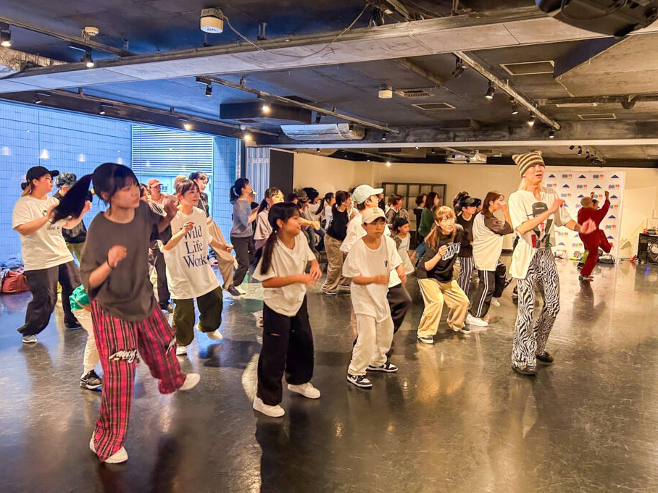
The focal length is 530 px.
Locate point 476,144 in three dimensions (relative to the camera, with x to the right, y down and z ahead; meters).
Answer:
(3.15, -2.18, 11.16)

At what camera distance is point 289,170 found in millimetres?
14194

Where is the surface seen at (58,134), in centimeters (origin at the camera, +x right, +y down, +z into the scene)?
(-472, -196, 938)

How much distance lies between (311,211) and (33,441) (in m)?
9.09

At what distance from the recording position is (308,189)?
26.7 ft

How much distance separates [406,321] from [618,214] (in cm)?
1112

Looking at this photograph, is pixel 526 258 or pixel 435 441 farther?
pixel 526 258

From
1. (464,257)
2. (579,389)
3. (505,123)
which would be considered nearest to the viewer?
(579,389)

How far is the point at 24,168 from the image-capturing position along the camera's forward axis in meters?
8.65

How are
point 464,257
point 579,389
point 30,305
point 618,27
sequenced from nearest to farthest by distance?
1. point 618,27
2. point 579,389
3. point 30,305
4. point 464,257

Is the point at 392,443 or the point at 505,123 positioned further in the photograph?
the point at 505,123

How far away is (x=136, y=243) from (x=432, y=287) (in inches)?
130

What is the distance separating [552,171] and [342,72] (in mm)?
11282

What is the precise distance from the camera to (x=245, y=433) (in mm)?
3291

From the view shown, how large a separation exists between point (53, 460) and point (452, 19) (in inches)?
154

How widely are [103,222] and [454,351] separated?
143 inches

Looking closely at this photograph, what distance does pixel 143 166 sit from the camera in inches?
459

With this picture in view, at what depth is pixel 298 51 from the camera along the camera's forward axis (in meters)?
4.75

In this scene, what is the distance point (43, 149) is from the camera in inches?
358

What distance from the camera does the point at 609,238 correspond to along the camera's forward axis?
14892 millimetres

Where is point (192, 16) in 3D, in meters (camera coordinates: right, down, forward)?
(-1.27, -2.15, 4.97)

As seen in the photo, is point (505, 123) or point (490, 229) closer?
point (490, 229)

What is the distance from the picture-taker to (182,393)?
395cm
